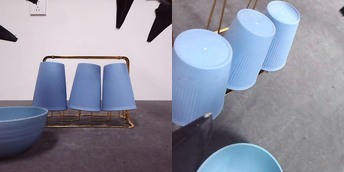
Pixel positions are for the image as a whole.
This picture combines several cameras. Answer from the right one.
<question>How do I get my jaws over to the bowl near (241, 159)? Need all three directions. Measure in inches. No need to be exact.</question>
<answer>2 left; 6 down; 4 forward</answer>
